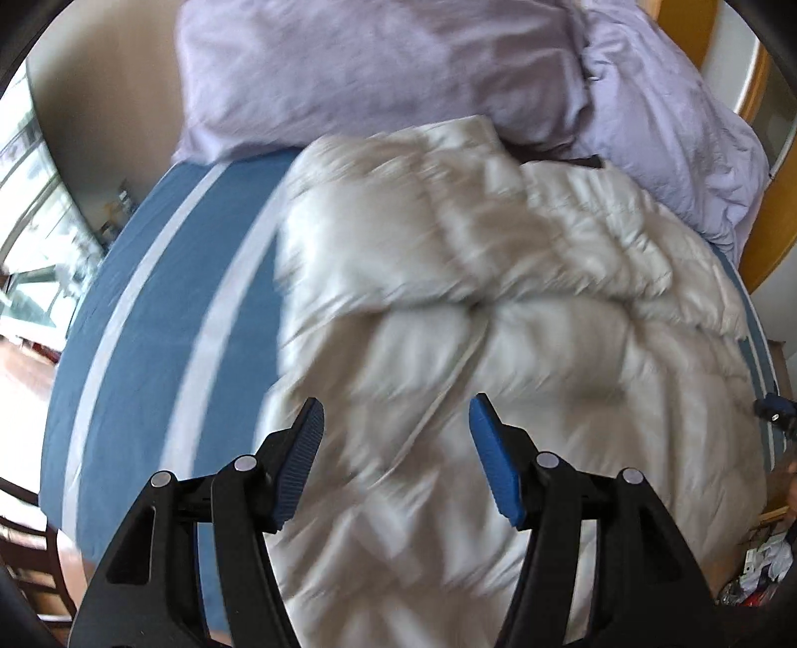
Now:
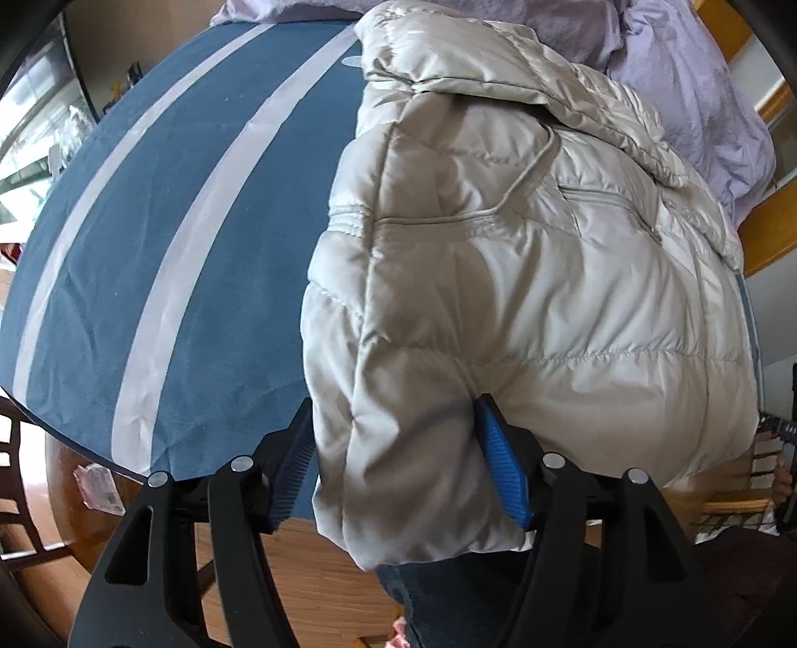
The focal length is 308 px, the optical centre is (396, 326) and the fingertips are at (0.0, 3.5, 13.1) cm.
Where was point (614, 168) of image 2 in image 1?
[559, 345]
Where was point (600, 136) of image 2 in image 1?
[549, 292]
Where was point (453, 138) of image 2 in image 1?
[357, 379]
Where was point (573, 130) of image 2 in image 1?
[515, 300]
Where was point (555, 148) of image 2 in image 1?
[484, 345]
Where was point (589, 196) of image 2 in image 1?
[518, 403]
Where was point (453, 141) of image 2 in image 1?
[357, 383]
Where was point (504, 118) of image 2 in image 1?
[422, 324]
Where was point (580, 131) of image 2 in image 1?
[523, 298]
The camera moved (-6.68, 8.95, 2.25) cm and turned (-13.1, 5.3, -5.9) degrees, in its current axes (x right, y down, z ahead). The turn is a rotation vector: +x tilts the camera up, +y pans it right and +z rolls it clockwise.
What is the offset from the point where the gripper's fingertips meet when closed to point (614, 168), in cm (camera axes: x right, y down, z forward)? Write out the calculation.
Same point in image 1: (559, 345)
Lens distortion: too large to triangulate
Depth ~ 15.7 cm
Right of the camera ~ 15.6 cm
Down from the camera ~ -11.4 cm
From the fingertips = (right, down, depth) - fingertips = (15.6, -11.4, 15.7) - (0.0, 3.5, 13.1) = (15.6, -14.9, 2.6) cm
Between the fingers? no
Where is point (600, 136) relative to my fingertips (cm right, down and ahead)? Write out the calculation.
Same point in image 1: (549, 292)
Lens distortion: too large to triangulate
Depth ~ 16.1 cm
Right of the camera ~ 15.6 cm
Down from the camera ~ -14.5 cm
From the fingertips = (right, down, depth) - fingertips = (15.6, -14.5, 16.1) - (0.0, 3.5, 13.1) = (15.6, -18.0, 3.0) cm
Between the fingers? no
